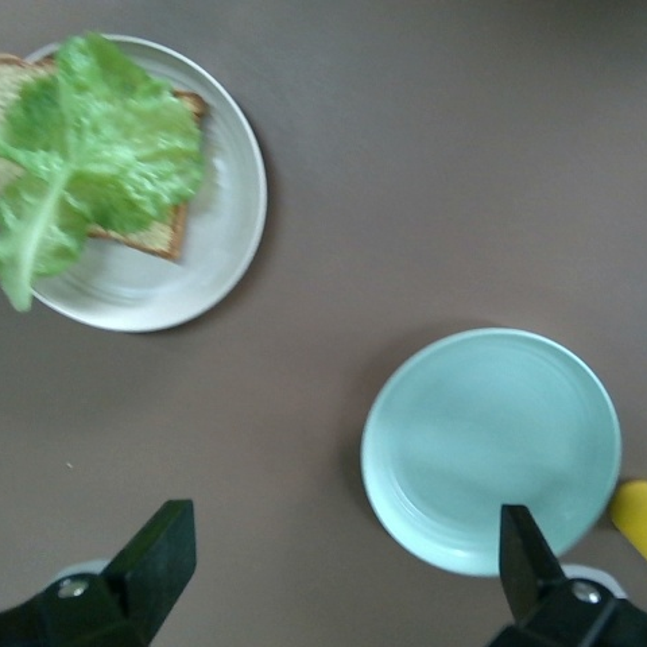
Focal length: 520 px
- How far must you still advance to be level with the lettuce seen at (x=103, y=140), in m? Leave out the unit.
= 0.187
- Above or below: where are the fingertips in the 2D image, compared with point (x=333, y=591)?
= above
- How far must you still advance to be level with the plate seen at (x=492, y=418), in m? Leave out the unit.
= 0.245
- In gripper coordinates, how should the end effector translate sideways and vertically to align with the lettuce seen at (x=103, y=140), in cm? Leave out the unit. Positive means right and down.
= (-16.8, -15.7)
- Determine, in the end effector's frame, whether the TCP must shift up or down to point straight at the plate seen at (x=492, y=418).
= down
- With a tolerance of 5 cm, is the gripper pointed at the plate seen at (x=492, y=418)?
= no
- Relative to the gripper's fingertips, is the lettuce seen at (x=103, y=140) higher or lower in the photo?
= higher
